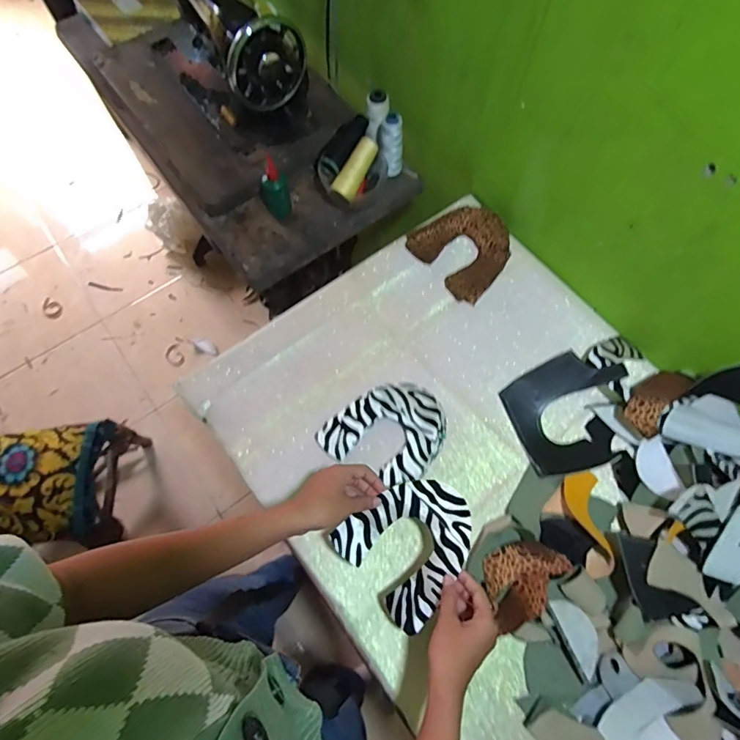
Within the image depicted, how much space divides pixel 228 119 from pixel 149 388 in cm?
92.0

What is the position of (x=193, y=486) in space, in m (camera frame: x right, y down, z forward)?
(-0.549, 0.362, 1.435)

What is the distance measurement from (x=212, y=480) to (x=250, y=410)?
0.86 metres

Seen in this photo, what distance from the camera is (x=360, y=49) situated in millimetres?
870

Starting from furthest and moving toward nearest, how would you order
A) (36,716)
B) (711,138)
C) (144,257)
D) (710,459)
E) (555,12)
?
(144,257)
(710,459)
(555,12)
(711,138)
(36,716)

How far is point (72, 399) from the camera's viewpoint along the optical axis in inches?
57.72

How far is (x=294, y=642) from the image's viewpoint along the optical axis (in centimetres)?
123.9

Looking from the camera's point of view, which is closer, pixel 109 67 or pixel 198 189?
pixel 198 189

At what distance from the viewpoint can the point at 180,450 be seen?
1.45 metres

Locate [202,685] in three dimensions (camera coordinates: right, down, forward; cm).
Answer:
(-9.2, 17.3, 25.2)

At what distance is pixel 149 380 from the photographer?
4.900 ft

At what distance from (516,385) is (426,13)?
0.59 meters

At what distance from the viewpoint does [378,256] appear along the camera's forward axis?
79.5 cm

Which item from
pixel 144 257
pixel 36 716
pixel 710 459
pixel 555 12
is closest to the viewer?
pixel 36 716

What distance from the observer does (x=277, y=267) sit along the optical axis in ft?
2.63

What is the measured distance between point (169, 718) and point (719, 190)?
66.1 centimetres

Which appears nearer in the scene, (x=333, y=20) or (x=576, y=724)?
(x=576, y=724)

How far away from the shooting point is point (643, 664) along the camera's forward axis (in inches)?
20.60

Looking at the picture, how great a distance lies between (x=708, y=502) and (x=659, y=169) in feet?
1.36

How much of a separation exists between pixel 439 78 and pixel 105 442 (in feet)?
3.56

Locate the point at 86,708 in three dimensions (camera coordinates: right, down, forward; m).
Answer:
(-0.122, 0.145, 0.197)

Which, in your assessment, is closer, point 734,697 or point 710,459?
point 734,697

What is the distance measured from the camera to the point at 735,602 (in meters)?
0.58
